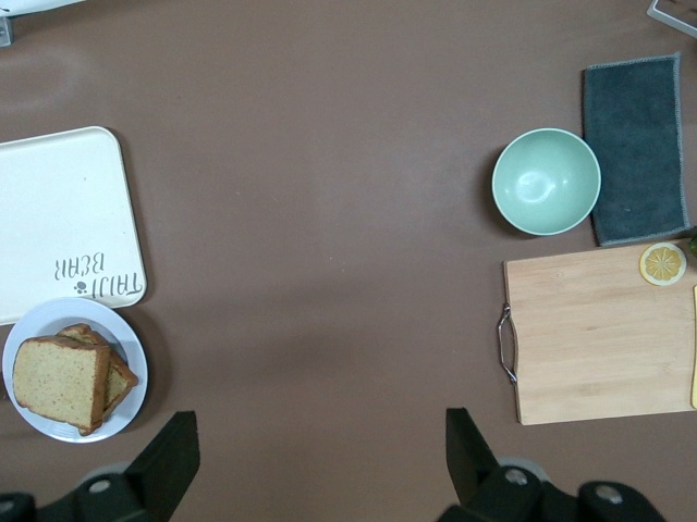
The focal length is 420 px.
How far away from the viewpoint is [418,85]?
578 mm

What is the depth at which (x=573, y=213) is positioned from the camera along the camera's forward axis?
21.32 inches

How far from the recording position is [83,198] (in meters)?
0.617

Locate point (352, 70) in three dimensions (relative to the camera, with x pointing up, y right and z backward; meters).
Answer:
(0.267, 0.002, -0.581)

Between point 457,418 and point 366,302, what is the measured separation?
468mm

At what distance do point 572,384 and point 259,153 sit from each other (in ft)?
1.797

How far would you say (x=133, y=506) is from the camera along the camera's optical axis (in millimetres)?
93

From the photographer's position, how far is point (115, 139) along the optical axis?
0.604 m

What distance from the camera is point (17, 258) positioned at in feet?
2.075

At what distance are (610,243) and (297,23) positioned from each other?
0.526 meters

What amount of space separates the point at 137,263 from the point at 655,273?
2.389ft

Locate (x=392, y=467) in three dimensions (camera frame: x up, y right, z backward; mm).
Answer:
(-304, 62, -622)

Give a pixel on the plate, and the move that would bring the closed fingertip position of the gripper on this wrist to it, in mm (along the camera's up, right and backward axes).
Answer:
[132, 364], offset (-88, -304, -440)

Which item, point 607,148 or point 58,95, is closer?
point 607,148

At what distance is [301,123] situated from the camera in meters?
0.591

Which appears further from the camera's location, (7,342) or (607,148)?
(7,342)

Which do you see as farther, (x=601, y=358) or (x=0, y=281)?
(x=0, y=281)

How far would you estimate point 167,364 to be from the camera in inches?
24.95
